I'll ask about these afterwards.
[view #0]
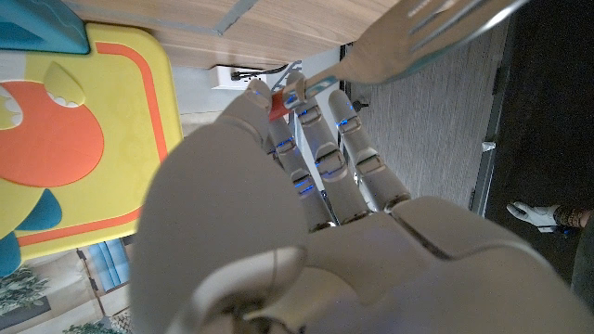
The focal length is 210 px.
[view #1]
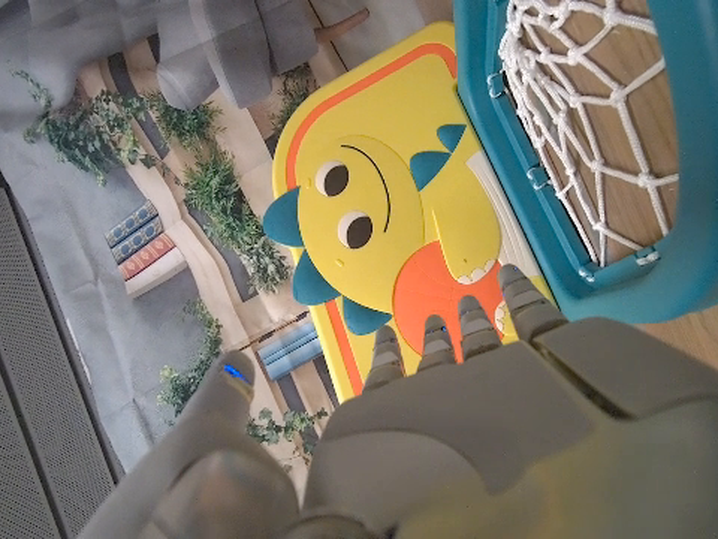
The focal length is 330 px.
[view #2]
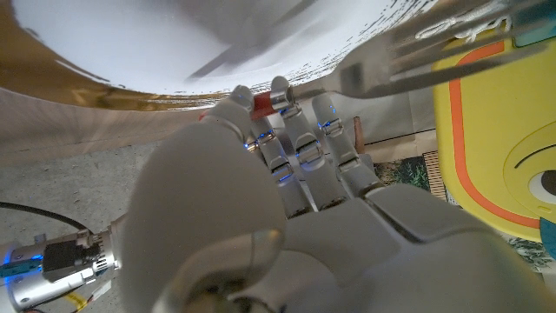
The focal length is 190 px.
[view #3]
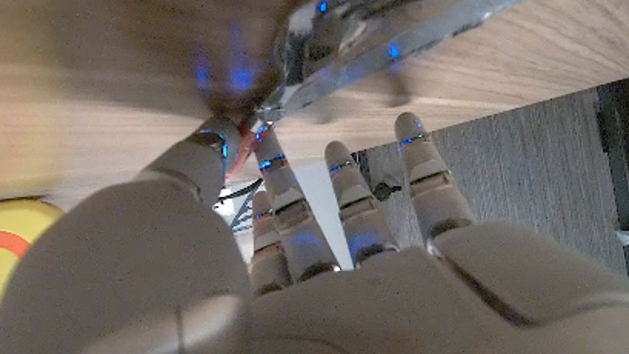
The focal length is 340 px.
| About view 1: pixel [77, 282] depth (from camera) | 75.2 cm |
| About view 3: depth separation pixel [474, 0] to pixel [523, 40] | 4.0 cm |
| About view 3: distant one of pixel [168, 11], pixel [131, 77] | Pixel [131, 77] |
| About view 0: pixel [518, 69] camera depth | 105.2 cm |
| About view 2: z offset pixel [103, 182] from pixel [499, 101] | 33.7 cm |
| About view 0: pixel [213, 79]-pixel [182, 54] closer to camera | Pixel [182, 54] |
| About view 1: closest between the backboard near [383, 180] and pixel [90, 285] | The backboard near [383, 180] |
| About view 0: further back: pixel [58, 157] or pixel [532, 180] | Pixel [532, 180] |
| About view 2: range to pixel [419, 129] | 47.2 cm |
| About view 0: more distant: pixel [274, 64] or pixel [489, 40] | Pixel [489, 40] |
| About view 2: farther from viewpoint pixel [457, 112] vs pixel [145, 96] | Pixel [457, 112] |
